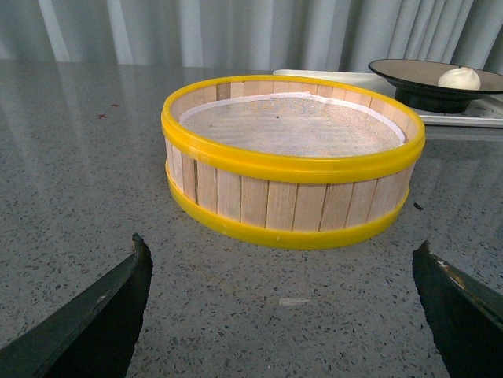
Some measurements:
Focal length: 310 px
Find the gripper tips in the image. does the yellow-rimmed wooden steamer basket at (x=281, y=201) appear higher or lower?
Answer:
higher
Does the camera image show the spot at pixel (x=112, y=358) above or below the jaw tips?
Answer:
below
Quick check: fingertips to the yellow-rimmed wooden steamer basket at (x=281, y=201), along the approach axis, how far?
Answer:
88 mm
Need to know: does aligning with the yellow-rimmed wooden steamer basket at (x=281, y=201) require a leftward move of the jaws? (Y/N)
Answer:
N
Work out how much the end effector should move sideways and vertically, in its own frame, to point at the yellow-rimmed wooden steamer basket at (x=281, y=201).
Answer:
10 mm right and 31 mm down
